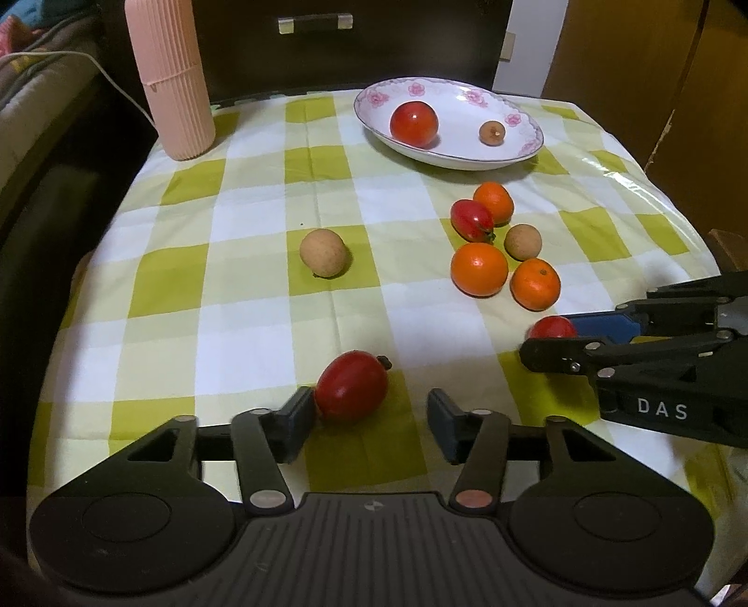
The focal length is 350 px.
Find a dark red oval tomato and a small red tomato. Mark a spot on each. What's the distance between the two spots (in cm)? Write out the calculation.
Dark red oval tomato: pixel (351, 393), depth: about 15.0 cm
Small red tomato: pixel (552, 328), depth: about 17.1 cm
Difference in the image plane: about 10.9 cm
Depth difference = 17.1 - 15.0 = 2.1 cm
Distance = sqrt(difference in the image plane^2 + depth difference^2) = sqrt(10.9^2 + 2.1^2) = 11.1 cm
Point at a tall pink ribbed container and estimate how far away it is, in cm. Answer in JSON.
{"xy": [171, 79], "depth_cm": 21.1}
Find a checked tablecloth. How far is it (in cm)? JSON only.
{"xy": [233, 304], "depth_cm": 20.0}
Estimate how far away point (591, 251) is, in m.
0.244
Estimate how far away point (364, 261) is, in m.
0.225
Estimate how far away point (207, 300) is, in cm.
20.0
